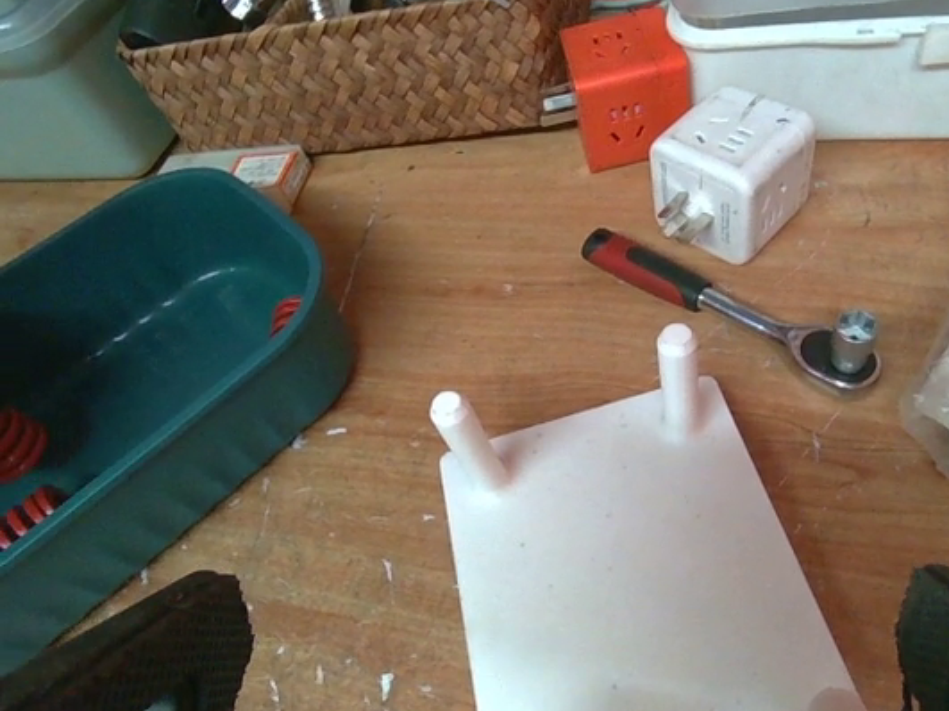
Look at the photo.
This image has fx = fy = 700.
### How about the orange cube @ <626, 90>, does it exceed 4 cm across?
yes

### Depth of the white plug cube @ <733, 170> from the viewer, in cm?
approx. 30.0 cm

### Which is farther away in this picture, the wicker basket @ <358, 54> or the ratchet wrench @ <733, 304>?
the wicker basket

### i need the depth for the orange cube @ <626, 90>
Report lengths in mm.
approx. 356 mm

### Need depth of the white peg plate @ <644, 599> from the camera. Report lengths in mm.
approx. 242 mm

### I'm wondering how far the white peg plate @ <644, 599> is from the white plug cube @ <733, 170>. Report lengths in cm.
approx. 18.1 cm

